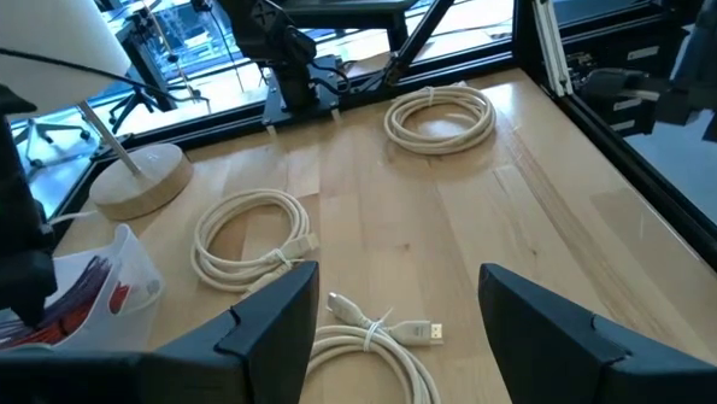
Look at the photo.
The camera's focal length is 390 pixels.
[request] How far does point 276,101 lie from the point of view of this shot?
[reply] about 66.0 centimeters
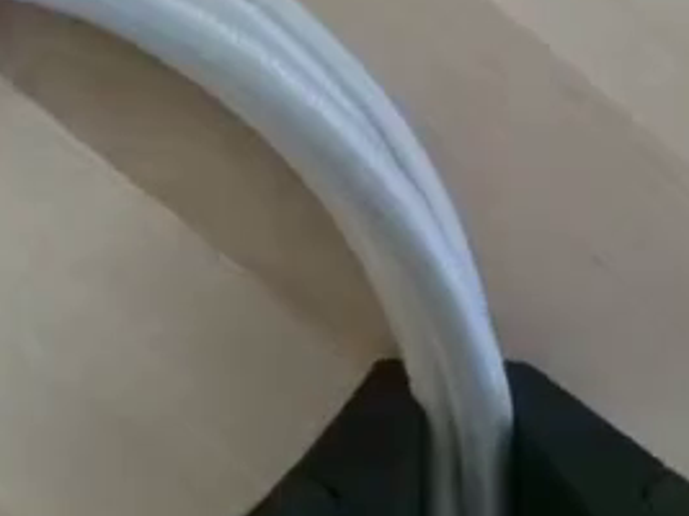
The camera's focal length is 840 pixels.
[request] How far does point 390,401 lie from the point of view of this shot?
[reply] about 9.2 centimeters
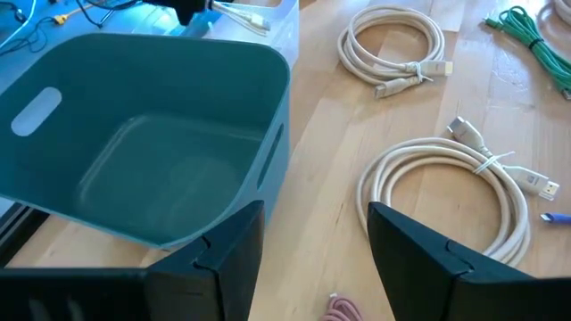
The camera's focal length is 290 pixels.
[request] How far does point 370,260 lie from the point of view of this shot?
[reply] about 26.0 centimeters
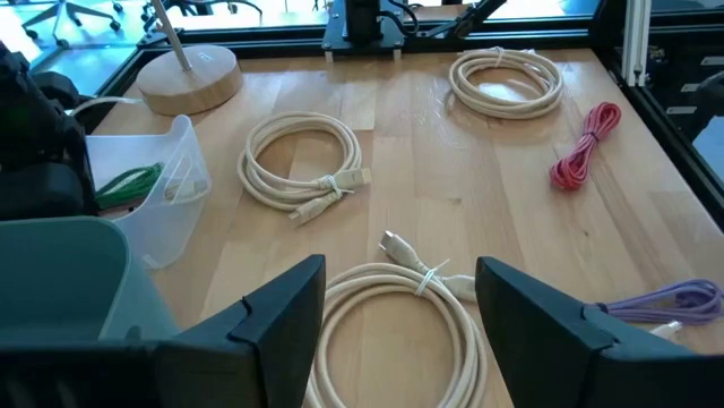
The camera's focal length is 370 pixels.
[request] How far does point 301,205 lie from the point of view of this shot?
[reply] about 37.3 centimeters
